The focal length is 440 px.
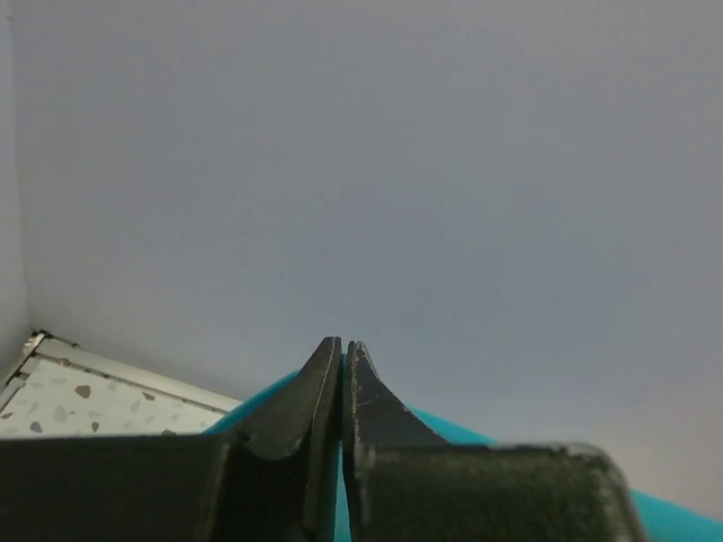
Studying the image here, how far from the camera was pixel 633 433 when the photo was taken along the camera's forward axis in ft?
1.98

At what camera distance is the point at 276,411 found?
0.277ft

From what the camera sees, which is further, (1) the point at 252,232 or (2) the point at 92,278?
(2) the point at 92,278

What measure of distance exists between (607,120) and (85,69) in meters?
0.40

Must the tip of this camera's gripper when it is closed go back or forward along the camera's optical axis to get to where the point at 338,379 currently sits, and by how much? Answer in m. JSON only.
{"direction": "back", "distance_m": 0.043}

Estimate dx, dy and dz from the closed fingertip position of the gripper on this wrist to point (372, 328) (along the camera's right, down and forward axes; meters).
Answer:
(0.012, 0.035, 0.347)

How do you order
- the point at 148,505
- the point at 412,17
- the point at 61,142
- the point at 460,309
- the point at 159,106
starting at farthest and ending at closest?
the point at 460,309, the point at 61,142, the point at 159,106, the point at 412,17, the point at 148,505

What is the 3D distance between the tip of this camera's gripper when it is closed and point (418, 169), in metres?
0.25

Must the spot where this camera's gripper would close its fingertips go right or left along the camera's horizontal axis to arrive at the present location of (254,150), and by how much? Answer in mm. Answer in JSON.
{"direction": "left", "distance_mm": 87}

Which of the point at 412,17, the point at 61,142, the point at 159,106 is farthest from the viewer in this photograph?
the point at 61,142

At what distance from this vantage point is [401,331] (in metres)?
0.49

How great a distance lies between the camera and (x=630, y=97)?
325mm

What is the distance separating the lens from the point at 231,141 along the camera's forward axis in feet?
1.19

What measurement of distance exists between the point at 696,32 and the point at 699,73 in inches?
1.15

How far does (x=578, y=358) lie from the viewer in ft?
1.65

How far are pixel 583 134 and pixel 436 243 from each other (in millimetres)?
149

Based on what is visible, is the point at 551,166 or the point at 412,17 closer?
the point at 412,17

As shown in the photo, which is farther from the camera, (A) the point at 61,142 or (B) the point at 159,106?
(A) the point at 61,142

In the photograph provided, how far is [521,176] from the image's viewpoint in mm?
366

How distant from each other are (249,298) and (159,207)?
0.434 feet

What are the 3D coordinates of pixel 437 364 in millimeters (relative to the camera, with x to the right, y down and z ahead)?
(83, 108, 531)

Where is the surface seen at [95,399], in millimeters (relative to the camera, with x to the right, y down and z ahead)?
(-332, 151, 529)

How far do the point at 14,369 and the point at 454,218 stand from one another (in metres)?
0.54

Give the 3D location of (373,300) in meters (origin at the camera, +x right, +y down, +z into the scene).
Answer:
(0.005, 0.028, 0.467)

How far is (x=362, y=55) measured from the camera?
1.049 feet

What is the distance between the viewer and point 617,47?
12.10 inches

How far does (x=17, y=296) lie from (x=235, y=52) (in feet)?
1.31
